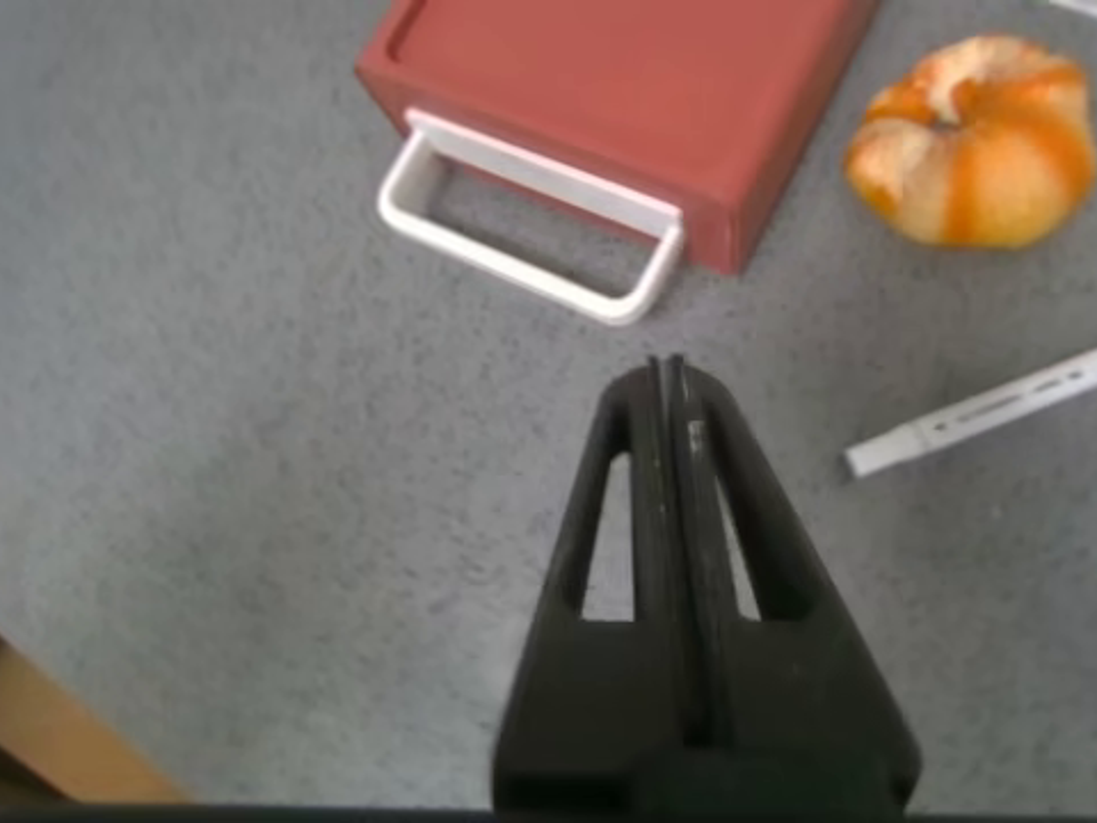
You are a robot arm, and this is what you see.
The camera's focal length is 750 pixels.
How wide must the gripper open to fit around the handle? Use millimetres.
57 millimetres.
Range to the marker? Use millimetres.
315 millimetres.
Camera-to-handle range? Use millimetres.
362 millimetres.
